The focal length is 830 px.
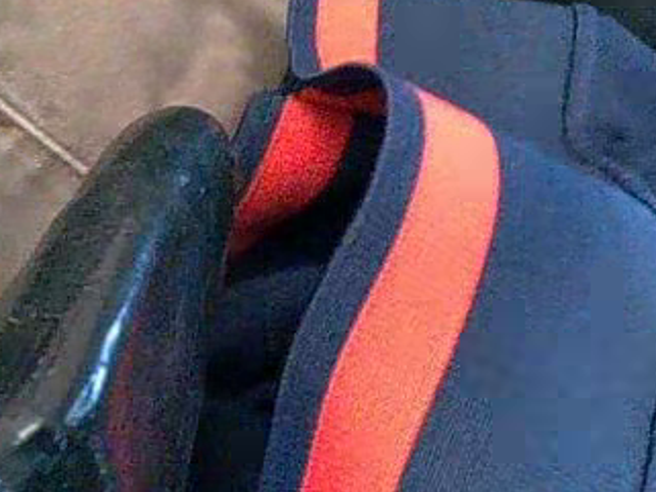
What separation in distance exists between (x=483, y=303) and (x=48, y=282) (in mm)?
65

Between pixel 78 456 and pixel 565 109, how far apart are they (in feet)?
0.42

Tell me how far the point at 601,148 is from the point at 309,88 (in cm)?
6.1

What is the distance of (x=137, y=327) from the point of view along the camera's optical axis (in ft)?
0.21

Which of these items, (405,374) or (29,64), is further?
(29,64)

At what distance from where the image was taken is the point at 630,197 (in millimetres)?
135

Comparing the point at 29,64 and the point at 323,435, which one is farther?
the point at 29,64

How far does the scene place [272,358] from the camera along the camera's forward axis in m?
0.12

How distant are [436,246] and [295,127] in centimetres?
3.0

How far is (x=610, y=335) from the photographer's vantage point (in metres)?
0.12

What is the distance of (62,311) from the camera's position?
64 mm

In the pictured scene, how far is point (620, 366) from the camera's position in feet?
0.40

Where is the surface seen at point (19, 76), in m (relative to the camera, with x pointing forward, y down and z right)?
(0.131, -0.028, -0.050)

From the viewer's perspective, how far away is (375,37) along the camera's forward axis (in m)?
0.16

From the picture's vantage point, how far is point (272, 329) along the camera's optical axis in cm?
11.5

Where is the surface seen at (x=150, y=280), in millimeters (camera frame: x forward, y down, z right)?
(68, 3, -15)

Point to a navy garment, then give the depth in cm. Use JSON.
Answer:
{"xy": [534, 354], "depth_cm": 11.6}
